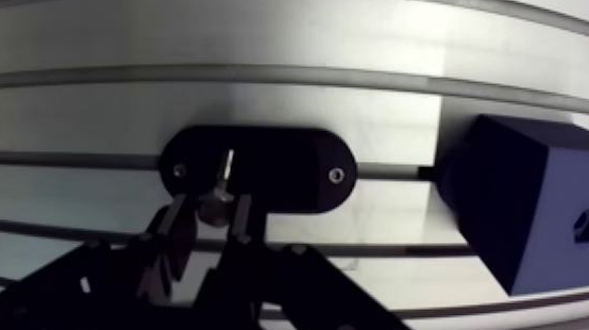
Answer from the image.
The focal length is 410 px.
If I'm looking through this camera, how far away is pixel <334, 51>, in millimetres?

202 millimetres

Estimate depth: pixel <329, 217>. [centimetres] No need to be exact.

23 centimetres

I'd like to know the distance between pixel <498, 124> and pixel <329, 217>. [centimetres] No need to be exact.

11 centimetres

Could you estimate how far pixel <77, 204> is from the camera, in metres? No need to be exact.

0.22 metres

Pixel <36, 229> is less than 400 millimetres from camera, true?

yes

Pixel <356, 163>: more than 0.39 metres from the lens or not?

no

